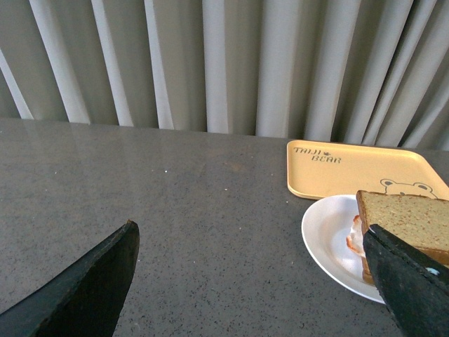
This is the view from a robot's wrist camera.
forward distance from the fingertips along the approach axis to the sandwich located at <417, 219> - 0.205 m.
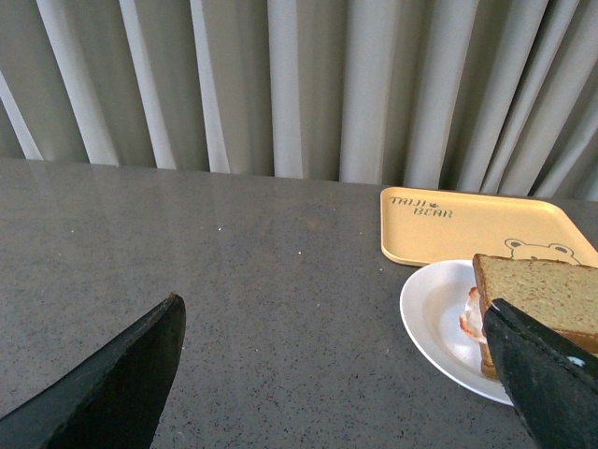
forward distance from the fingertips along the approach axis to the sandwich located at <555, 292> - 0.206 m.
